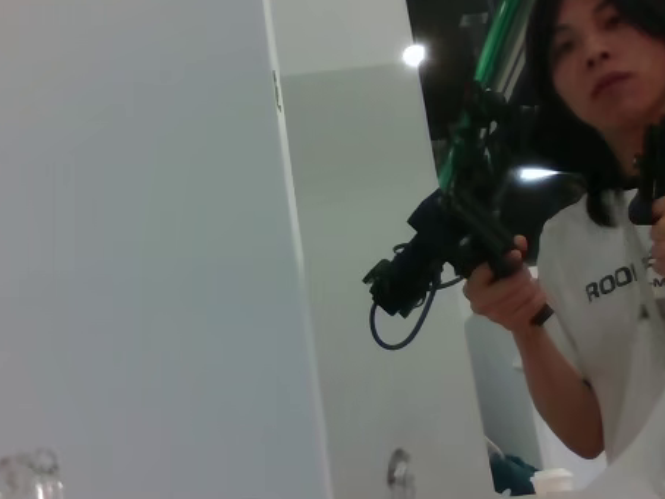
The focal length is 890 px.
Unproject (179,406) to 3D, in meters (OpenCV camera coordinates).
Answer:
(-0.139, 0.142, 0.806)

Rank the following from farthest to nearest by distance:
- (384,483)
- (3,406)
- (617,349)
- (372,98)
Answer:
1. (372,98)
2. (384,483)
3. (617,349)
4. (3,406)

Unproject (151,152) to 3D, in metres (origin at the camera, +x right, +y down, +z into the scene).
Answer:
(-0.180, -0.096, 0.878)

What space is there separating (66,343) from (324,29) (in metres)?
1.50

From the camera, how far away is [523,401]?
2140 millimetres

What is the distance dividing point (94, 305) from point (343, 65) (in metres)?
1.42

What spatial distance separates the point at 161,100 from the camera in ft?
2.94

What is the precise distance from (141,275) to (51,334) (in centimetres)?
9.8

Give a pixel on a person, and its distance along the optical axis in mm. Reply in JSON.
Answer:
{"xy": [608, 250], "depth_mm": 1122}

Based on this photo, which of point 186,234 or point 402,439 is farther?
point 402,439

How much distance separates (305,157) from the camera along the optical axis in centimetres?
204.4

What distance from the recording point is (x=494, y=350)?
2.20 m

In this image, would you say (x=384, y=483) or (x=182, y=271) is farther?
(x=384, y=483)

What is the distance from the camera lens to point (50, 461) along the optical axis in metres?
0.79

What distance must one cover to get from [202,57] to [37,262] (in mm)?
266

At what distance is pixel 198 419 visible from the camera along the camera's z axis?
0.80 metres

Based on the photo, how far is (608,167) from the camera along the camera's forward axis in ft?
3.79

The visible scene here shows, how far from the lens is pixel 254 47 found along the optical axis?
0.92 m
